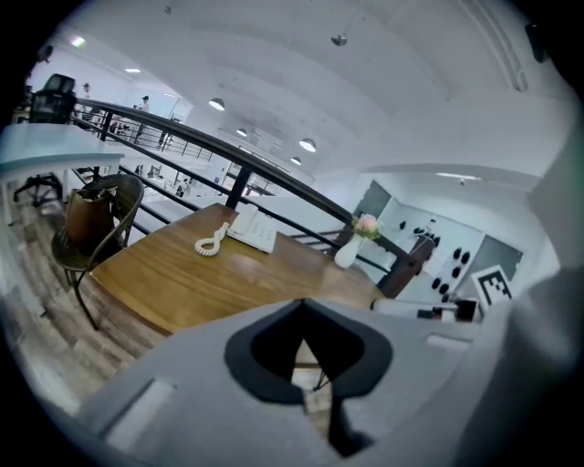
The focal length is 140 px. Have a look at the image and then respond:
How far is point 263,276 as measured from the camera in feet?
1.399

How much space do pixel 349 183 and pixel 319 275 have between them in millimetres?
4135

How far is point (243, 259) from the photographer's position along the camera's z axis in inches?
17.62

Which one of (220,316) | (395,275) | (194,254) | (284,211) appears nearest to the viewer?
(220,316)

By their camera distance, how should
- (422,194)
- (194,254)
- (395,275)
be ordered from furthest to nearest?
(422,194)
(395,275)
(194,254)

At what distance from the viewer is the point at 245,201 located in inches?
34.33

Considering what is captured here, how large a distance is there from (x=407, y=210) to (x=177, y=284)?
216.72 inches

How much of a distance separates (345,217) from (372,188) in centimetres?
390.3

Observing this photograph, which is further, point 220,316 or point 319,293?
point 319,293

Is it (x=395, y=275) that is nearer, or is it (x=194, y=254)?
(x=194, y=254)

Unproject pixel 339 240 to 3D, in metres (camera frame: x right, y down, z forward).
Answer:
(0.978, 0.160, 2.991)

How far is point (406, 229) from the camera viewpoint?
146.08 inches

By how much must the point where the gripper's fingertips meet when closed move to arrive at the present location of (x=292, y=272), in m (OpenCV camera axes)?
(-0.022, 0.104, 0.429)

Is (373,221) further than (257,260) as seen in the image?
Yes

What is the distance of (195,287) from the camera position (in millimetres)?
259

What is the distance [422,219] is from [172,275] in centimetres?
516.3

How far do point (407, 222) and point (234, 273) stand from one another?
16.774 feet

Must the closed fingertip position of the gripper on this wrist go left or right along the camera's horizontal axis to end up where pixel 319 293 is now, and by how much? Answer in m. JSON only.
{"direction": "right", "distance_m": 0.083}

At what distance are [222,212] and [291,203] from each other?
1.928 metres

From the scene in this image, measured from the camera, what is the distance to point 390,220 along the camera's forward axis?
431.9 cm

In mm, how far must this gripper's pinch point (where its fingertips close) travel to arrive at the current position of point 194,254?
376

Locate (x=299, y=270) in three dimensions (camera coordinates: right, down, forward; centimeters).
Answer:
(1.6, 16.1, 58.1)

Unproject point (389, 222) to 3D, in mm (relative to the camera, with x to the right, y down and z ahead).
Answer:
(3314, -397, 4364)

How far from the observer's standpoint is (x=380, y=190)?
4022 mm

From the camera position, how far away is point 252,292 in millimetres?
345

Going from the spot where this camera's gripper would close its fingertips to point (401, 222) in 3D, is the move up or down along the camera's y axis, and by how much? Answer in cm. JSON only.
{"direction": "up", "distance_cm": 42.7}

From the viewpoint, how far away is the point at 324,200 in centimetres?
91.2
